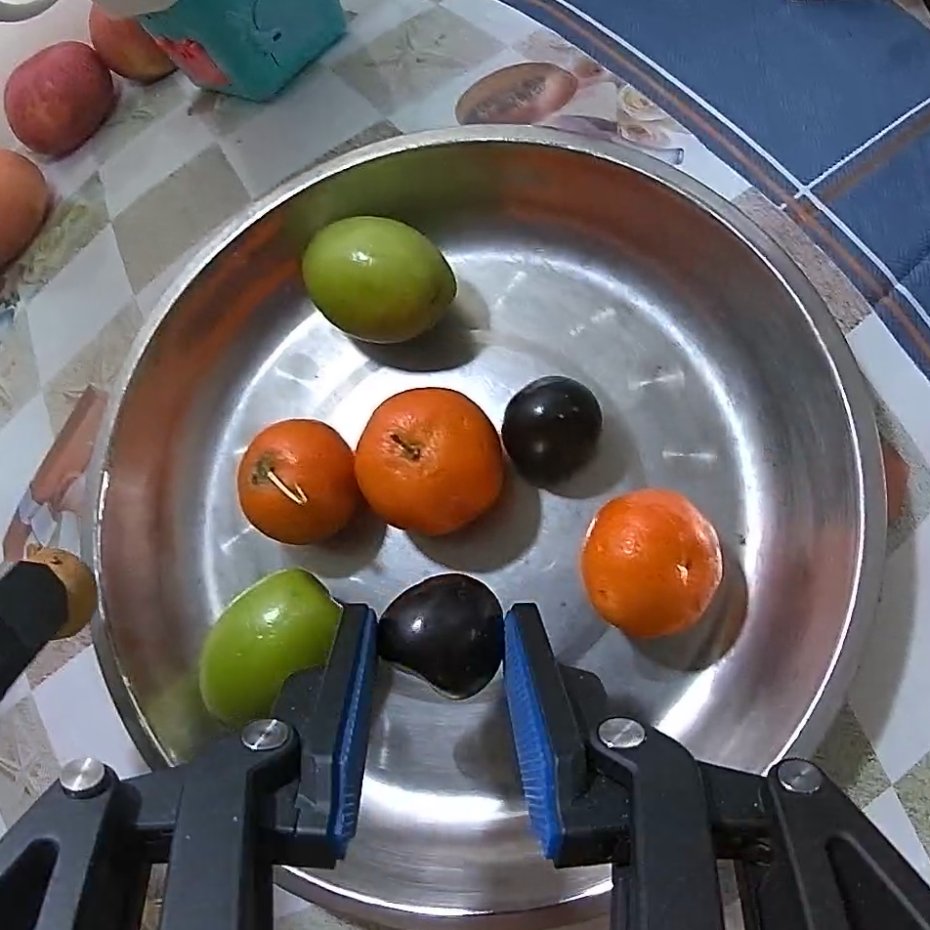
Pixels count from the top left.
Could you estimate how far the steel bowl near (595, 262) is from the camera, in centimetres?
17.9

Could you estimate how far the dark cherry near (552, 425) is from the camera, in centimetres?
15.2

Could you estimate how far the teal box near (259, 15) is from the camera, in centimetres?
20.3

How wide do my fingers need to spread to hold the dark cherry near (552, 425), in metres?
0.027

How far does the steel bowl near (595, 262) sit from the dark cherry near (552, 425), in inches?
2.6

